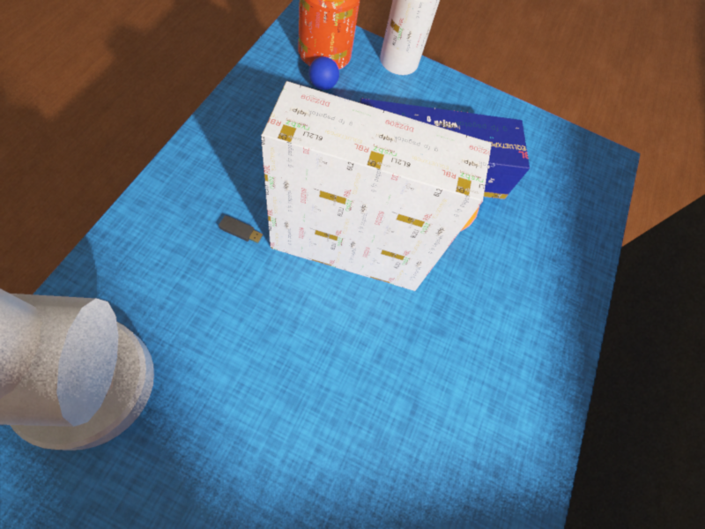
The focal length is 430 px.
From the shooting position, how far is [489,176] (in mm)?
540

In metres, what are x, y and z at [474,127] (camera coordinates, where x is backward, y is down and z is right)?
(-0.536, -0.170, 0.151)

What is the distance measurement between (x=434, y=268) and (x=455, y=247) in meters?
0.04

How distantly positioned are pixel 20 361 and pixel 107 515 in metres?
0.20

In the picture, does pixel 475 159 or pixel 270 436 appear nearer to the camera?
pixel 475 159

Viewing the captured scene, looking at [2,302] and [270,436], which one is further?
[270,436]

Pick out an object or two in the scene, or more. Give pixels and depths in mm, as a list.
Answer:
- plug [240, 229]: 504 mm
- ball [323, 73]: 585 mm
- box [367, 185]: 352 mm

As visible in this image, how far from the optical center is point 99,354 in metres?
0.33

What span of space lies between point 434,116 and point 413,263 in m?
0.20

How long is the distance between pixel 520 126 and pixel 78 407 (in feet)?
1.79

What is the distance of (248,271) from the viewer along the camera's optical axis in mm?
493

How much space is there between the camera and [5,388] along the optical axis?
0.26 meters

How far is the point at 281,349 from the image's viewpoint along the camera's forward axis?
1.516 ft

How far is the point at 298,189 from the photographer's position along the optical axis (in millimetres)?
384

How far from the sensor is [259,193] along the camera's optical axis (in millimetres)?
537

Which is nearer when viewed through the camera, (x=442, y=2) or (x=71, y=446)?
(x=71, y=446)

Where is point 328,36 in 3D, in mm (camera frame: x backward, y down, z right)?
(-577, -304, -32)

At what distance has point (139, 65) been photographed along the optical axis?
147.0 cm
